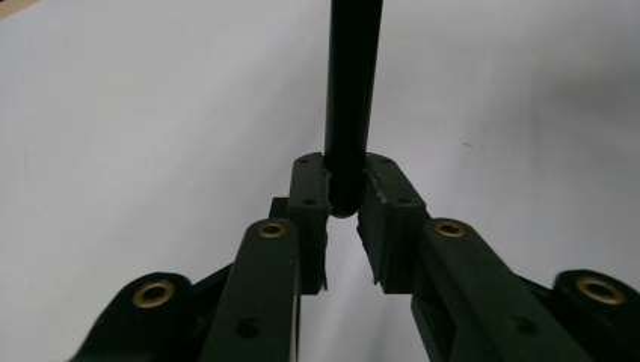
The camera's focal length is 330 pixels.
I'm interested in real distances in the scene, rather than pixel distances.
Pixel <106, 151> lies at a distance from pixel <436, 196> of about 18 cm.
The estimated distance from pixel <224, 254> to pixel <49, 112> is 16 cm.
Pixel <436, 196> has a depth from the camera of 17 cm.
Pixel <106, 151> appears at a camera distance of 18 cm.
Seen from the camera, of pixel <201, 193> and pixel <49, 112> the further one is pixel <49, 112>.
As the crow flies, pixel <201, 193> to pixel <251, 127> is 5 cm.
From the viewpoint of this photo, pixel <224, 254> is 15 cm away.
